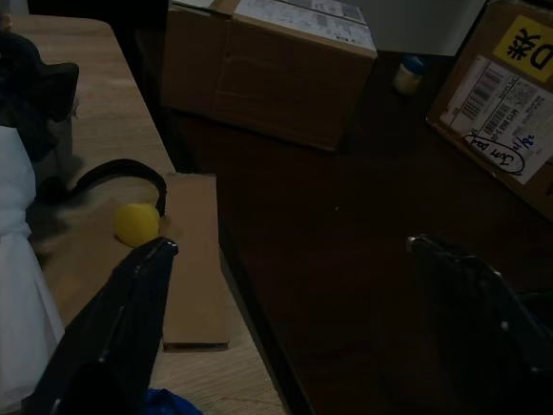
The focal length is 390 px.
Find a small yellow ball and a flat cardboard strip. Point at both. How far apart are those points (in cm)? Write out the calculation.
Small yellow ball: pixel (135, 223), depth ≈ 24.8 cm
Flat cardboard strip: pixel (193, 255), depth ≈ 25.8 cm
Gap in the image plane ≈ 4.1 cm
Depth gap = 25.8 − 24.8 = 1.0 cm
Total distance = √(gap in the image plane² + depth gap²) = √(4.1² + 1.0²) = 4.2 cm
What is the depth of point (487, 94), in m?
0.49
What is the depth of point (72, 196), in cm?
28.1
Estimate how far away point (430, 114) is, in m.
0.58
